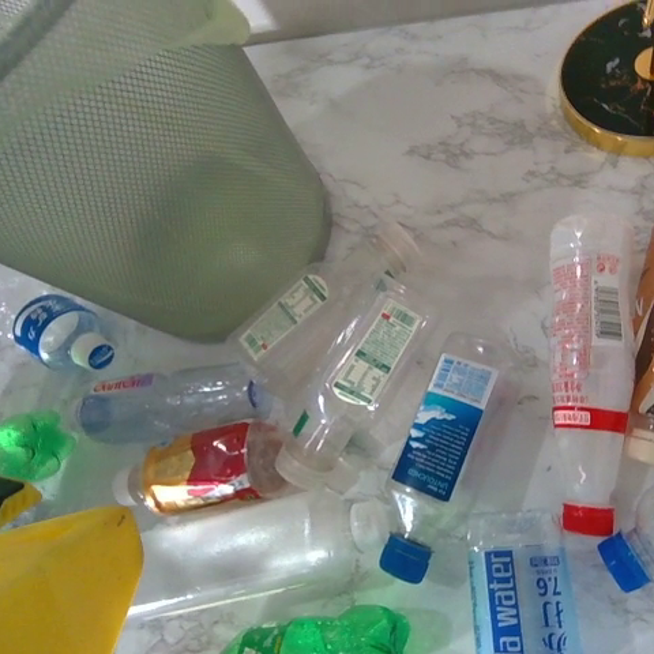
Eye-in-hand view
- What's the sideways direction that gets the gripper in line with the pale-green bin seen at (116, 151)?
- Left
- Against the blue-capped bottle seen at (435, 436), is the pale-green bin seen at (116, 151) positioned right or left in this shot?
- Left
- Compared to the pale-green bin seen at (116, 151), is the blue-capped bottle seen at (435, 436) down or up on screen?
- Down
